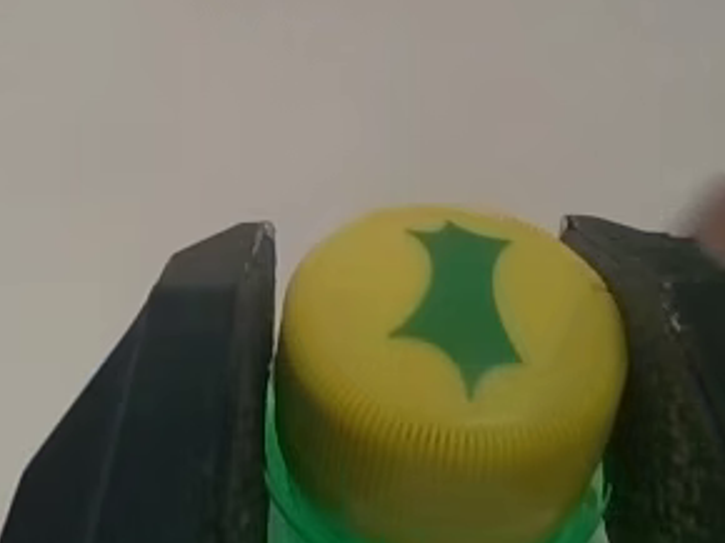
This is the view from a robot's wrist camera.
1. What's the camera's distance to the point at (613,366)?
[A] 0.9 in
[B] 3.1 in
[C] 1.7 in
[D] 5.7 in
B
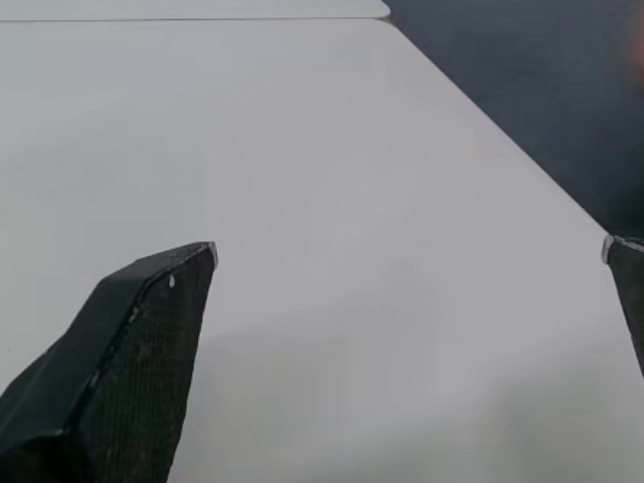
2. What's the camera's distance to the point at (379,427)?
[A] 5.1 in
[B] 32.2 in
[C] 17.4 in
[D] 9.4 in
A
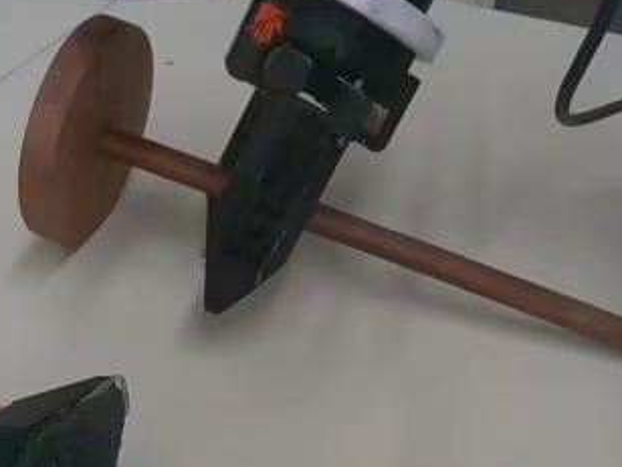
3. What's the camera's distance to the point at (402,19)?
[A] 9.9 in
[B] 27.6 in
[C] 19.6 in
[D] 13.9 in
A
